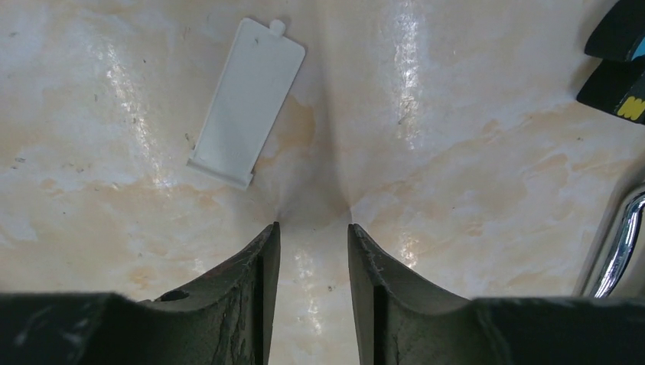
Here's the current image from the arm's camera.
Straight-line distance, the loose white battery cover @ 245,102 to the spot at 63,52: 63 mm.
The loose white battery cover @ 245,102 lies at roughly 124 mm from the camera.
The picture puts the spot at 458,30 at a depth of 115 mm.
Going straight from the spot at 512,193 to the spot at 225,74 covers 133 mm.
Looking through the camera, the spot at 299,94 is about 124 mm away.
